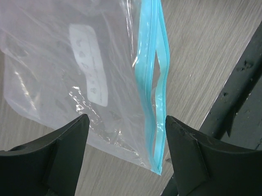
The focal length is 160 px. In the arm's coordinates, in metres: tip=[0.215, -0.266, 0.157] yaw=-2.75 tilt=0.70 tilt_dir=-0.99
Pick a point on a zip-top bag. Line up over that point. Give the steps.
Zip-top bag: pixel (61, 69)
Spot straight below the gripper: (140, 95)
Error right in the picture ≈ -0.147 m
Error up in the picture ≈ 0.045 m
Picture right, in the arm's axes = (cos(yaw), sin(yaw)) = (cos(-2.75), sin(-2.75)) = (-0.924, -0.382)
Picture up, in the arm's axes = (-sin(yaw), cos(yaw)) = (0.382, -0.924)
Move = error right * picture right + error up * picture up = -0.147 * (-0.924, -0.382) + 0.045 * (0.382, -0.924) = (0.153, 0.015) m
Target = tip + move = (0.215, -0.266) + (0.153, 0.015) = (0.368, -0.251) m
Length of the move = sqrt(0.153^2 + 0.015^2) = 0.154 m
Lined up to begin with (within 0.02 m)? 0.154 >= 0.02, so no
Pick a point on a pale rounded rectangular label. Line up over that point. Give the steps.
Pale rounded rectangular label: pixel (90, 65)
Spot straight below the gripper: (140, 95)
Error right in the picture ≈ -0.092 m
Error up in the picture ≈ 0.051 m
Picture right, in the arm's axes = (cos(yaw), sin(yaw)) = (cos(-2.75), sin(-2.75)) = (-0.924, -0.382)
Picture up, in the arm's axes = (-sin(yaw), cos(yaw)) = (0.382, -0.924)
Move = error right * picture right + error up * picture up = -0.092 * (-0.924, -0.382) + 0.051 * (0.382, -0.924) = (0.104, -0.012) m
Target = tip + move = (0.215, -0.266) + (0.104, -0.012) = (0.319, -0.278) m
Length of the move = sqrt(0.104^2 + (-0.012)^2) = 0.105 m
Lined up to begin with (within 0.02 m)? 0.105 >= 0.02, so no
